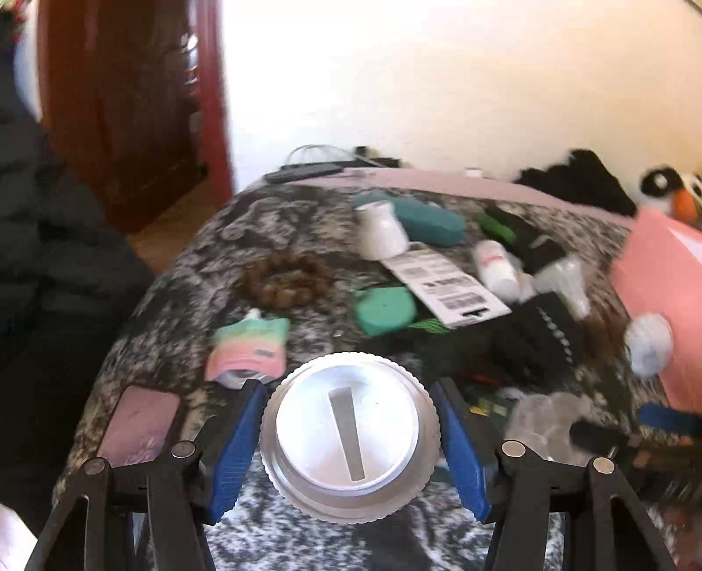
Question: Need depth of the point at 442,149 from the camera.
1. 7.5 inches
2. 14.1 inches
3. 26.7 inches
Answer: 3

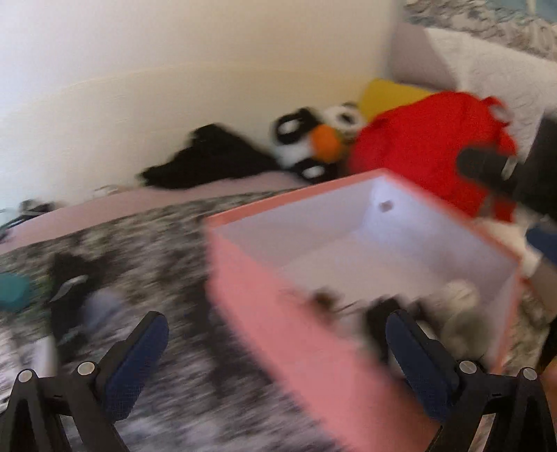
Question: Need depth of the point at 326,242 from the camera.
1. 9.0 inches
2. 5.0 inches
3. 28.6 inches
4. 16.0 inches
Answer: 4

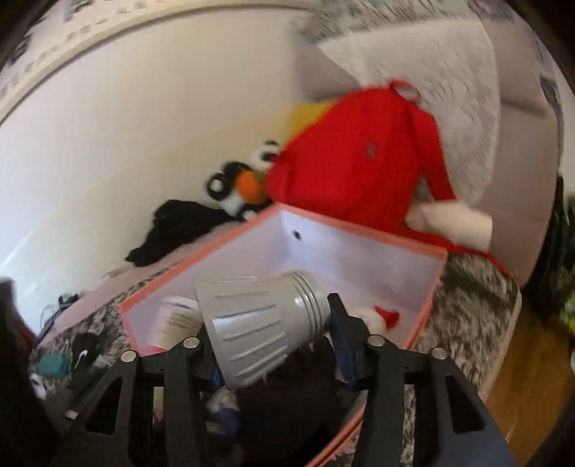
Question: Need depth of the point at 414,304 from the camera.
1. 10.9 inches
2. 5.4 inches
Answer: 1

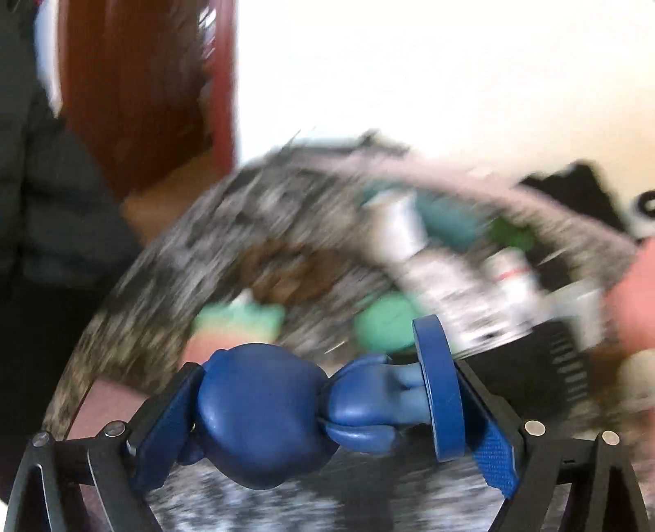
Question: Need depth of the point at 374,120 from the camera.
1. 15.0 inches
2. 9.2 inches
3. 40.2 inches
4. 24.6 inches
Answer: 4

